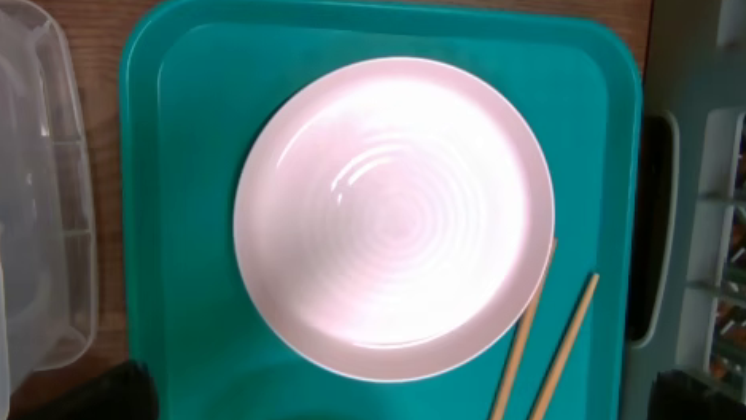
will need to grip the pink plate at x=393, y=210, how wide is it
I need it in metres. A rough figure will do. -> I'd say 0.19 m.
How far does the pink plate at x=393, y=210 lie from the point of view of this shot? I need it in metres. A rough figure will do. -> It's 0.31 m away.
